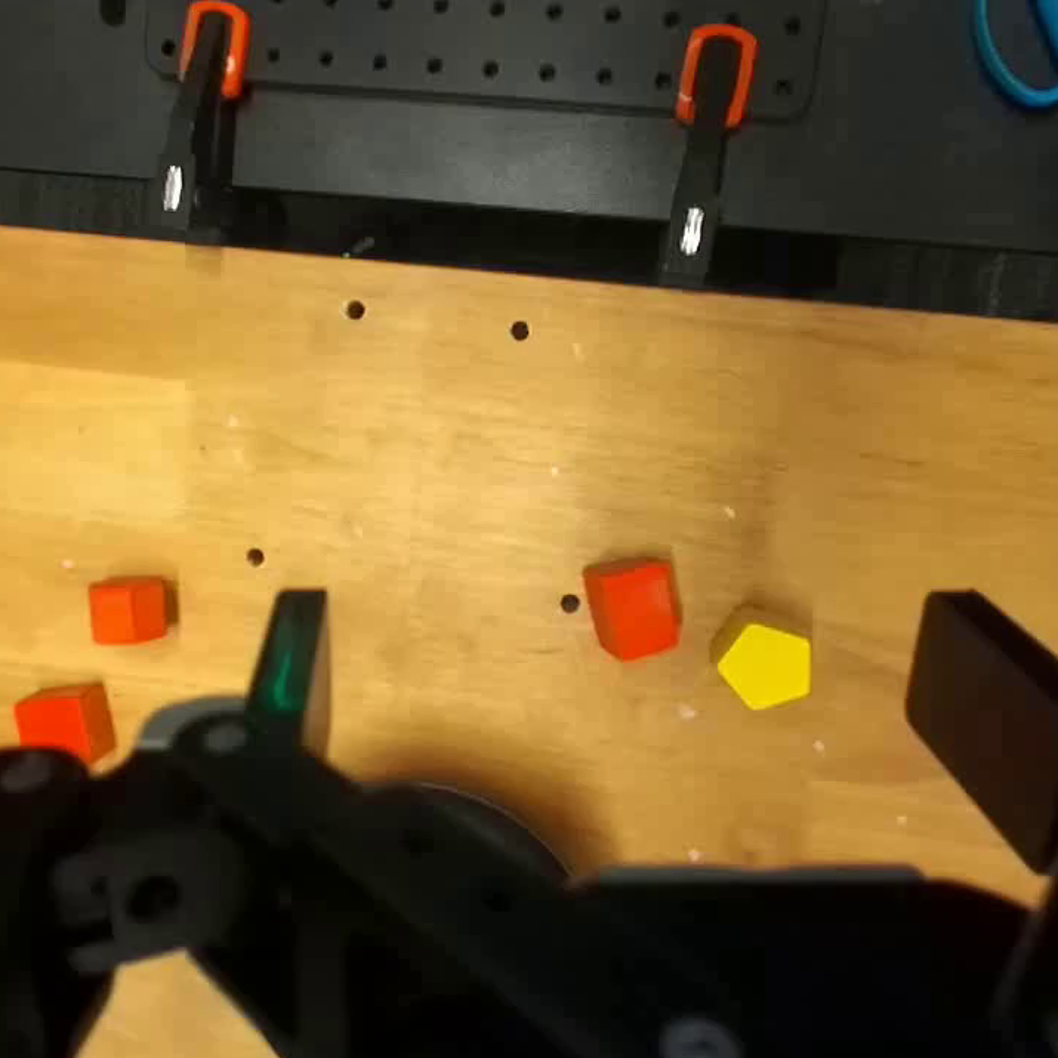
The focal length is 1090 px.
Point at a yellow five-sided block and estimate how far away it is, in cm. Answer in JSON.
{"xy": [765, 653], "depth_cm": 47.8}
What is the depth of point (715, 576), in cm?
51.1
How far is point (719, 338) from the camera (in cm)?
49.2
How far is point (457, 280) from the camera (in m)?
0.511
